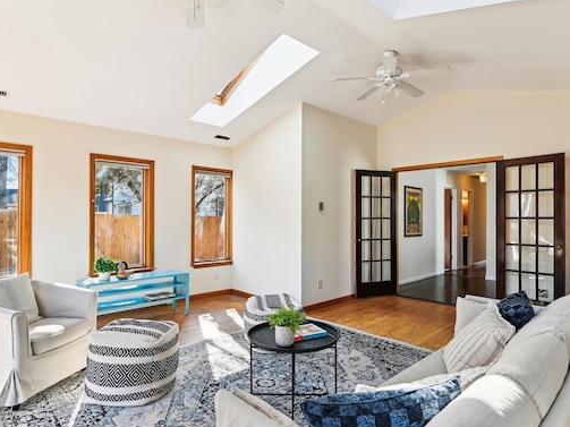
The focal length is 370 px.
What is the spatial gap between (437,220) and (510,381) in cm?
747

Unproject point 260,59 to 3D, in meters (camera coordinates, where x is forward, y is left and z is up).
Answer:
(4.49, 0.30, 1.88)

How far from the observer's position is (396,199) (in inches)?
242

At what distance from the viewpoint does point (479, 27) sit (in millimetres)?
3105

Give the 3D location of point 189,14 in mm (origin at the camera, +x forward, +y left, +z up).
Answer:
(2418, 619, 1302)

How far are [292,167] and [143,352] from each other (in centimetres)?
324

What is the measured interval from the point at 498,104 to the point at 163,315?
530 cm

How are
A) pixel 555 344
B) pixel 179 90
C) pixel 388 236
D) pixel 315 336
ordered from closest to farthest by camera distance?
pixel 555 344, pixel 315 336, pixel 179 90, pixel 388 236

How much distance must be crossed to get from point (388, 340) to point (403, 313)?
1.26m

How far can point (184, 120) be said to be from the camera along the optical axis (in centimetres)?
496

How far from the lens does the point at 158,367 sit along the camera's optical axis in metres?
2.60

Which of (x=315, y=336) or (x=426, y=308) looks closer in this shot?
(x=315, y=336)

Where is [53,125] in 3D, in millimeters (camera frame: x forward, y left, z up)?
(4450, 2749, 1053)

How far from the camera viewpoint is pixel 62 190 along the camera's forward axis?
4.53 meters

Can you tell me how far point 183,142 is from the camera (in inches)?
222

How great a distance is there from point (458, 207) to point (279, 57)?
6.56 metres

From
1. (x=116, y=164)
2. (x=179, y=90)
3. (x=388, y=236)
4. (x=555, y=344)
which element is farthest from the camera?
(x=388, y=236)

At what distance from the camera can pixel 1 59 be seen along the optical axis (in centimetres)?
327

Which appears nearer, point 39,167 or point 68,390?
point 68,390

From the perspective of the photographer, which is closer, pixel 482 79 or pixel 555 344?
pixel 555 344

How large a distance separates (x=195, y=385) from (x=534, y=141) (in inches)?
191

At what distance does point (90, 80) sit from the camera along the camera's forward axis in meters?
3.78

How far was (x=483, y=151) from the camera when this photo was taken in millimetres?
5075
